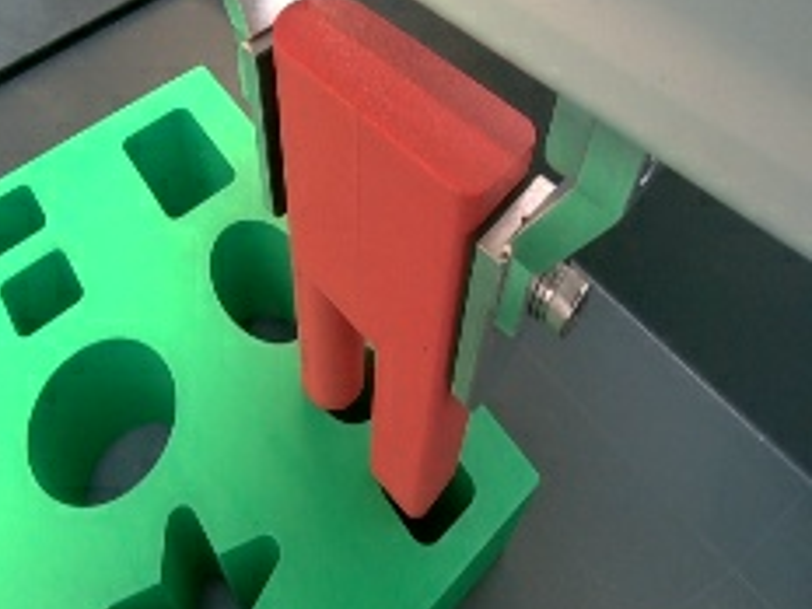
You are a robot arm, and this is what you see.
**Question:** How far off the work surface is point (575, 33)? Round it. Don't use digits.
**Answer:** Eighteen centimetres.

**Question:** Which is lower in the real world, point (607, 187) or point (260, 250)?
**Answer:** Point (260, 250).

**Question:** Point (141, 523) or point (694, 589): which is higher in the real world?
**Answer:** Point (141, 523).

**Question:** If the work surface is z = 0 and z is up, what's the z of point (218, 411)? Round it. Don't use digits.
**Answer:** Five centimetres.

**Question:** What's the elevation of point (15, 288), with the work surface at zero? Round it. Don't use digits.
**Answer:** Four centimetres.

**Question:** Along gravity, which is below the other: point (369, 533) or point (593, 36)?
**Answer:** Point (369, 533).

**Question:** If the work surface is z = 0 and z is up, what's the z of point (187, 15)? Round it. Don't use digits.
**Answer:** Zero centimetres.

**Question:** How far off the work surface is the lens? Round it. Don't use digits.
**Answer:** Twenty-two centimetres.

